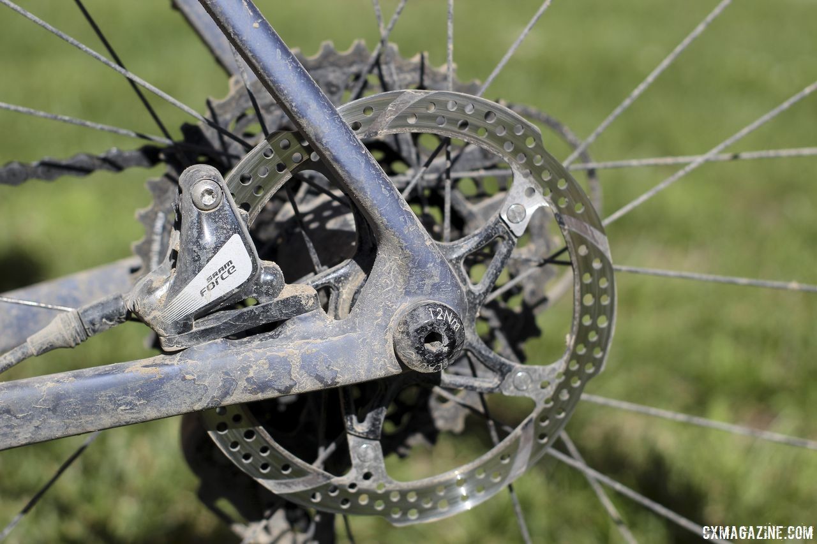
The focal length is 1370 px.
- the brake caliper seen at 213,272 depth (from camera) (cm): 47.4
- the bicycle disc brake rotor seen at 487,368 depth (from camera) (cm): 54.6
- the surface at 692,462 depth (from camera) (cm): 74.6
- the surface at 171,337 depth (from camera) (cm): 47.7
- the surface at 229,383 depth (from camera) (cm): 48.0
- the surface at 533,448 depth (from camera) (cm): 54.6
